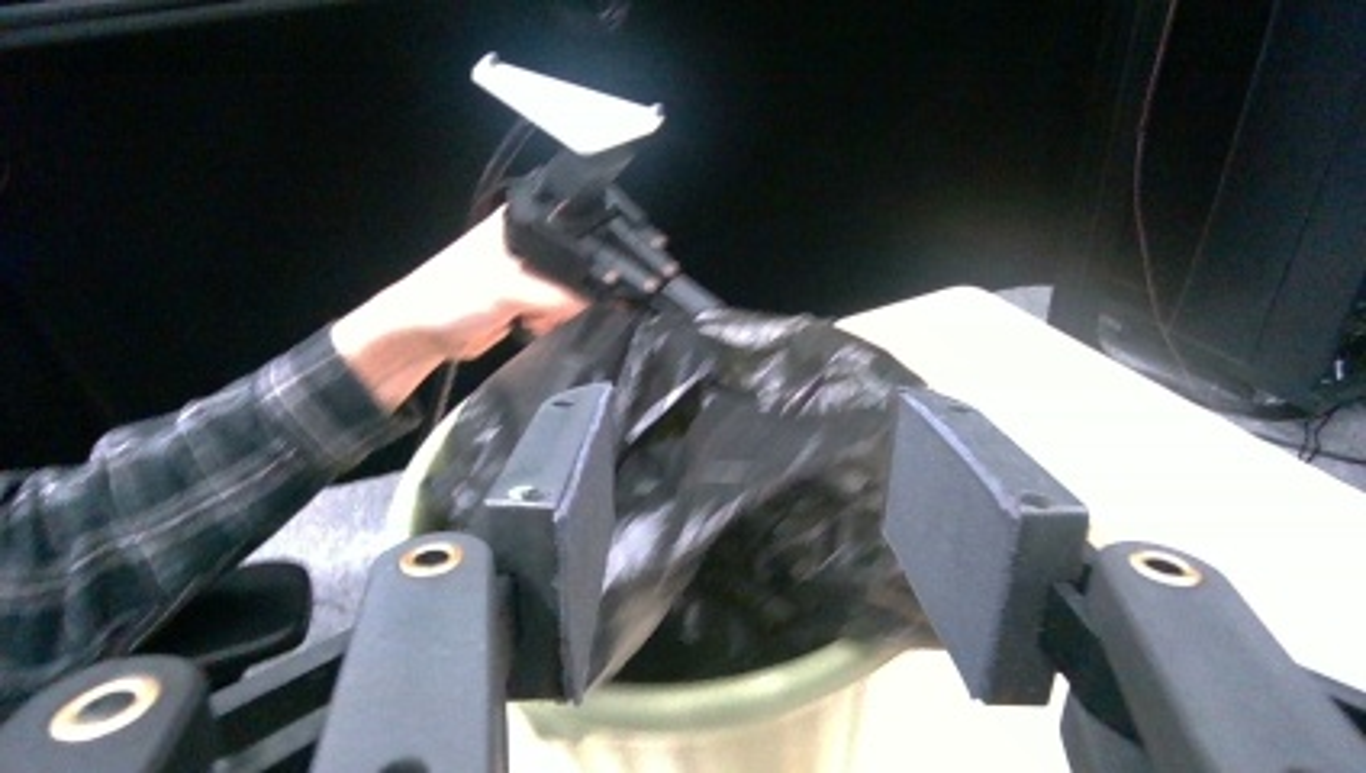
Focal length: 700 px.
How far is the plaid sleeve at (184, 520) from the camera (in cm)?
39.4
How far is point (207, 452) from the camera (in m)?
0.384
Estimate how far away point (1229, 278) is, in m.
1.449
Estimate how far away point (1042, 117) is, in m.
1.393
